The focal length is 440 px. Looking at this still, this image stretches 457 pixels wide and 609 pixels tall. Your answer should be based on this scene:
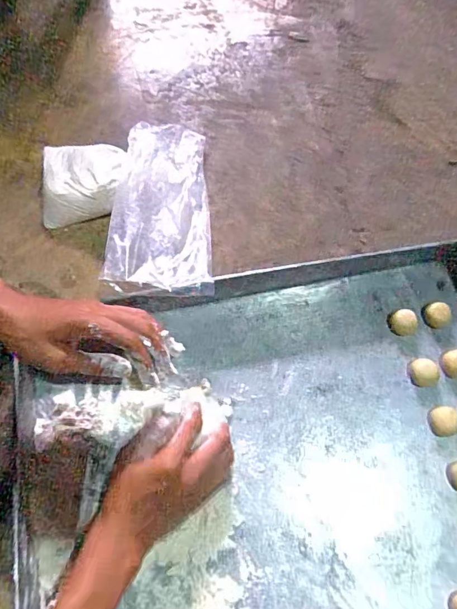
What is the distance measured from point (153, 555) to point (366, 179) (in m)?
0.502

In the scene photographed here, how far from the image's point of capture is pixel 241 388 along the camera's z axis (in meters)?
0.485

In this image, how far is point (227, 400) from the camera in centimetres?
47.9

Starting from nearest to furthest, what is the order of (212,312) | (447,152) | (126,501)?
(126,501), (212,312), (447,152)

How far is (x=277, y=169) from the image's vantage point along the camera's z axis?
589 millimetres

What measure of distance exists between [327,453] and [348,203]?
310 mm

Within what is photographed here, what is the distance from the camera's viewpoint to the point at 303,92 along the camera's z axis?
61.9 centimetres

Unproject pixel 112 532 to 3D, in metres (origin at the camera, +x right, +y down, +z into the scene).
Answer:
(-0.098, 0.191, 0.371)

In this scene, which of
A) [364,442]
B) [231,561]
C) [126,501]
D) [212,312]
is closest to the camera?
[126,501]

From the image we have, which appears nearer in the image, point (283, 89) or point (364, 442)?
point (364, 442)

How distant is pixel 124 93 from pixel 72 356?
0.417m

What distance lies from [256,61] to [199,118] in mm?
132

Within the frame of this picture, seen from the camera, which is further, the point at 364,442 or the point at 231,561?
the point at 364,442

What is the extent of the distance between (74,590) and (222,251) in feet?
1.199

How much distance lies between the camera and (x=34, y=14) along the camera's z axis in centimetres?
66.6

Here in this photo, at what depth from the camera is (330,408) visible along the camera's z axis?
480mm

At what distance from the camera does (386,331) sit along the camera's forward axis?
503 mm

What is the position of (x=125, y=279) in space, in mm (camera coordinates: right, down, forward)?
(-107, -26, 461)

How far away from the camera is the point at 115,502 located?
38.2 cm

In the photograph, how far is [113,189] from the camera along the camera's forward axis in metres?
0.517

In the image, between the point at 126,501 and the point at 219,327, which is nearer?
the point at 126,501

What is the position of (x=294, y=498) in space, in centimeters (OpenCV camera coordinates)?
(6.6, 19.6, 44.6)

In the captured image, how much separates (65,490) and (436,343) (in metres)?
0.423
